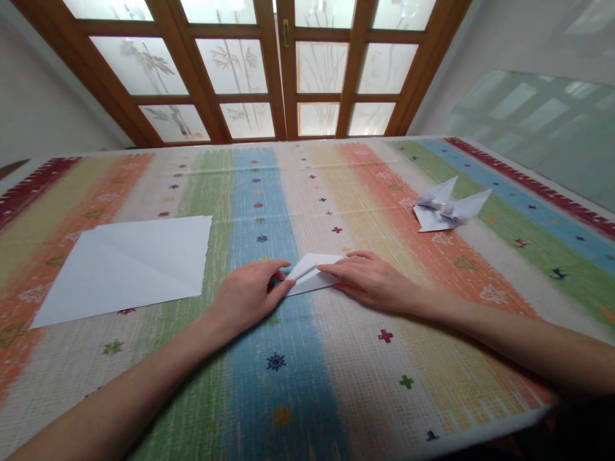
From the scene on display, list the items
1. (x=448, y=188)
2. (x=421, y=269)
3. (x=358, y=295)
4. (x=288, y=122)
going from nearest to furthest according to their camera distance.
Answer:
(x=358, y=295)
(x=421, y=269)
(x=448, y=188)
(x=288, y=122)

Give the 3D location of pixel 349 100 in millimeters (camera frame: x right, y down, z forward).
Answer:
(367, -1476, 1715)

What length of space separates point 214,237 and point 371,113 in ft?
7.126

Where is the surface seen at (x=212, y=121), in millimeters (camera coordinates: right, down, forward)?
(-815, -1241, 1747)

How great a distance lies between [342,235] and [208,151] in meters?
0.556

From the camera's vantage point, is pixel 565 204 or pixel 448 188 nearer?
pixel 448 188

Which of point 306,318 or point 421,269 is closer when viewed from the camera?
point 306,318

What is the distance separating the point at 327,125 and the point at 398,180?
1825mm

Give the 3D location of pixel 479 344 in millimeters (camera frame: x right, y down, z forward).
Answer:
(231, 203, 258)

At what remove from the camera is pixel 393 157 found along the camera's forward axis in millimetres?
619

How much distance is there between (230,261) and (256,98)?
197.8cm

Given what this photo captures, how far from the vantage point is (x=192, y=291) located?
11.95 inches

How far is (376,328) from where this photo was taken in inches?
10.70

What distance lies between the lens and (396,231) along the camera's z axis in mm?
398

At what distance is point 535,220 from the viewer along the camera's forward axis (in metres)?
0.430

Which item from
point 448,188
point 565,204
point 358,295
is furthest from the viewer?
point 565,204

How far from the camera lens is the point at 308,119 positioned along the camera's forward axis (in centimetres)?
184.6

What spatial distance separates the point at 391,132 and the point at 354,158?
183.3cm

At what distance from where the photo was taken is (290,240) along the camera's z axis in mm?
377

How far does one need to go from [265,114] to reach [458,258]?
6.871 ft

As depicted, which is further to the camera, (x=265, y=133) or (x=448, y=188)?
(x=265, y=133)

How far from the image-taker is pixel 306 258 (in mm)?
348

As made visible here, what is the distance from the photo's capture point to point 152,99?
151.9cm
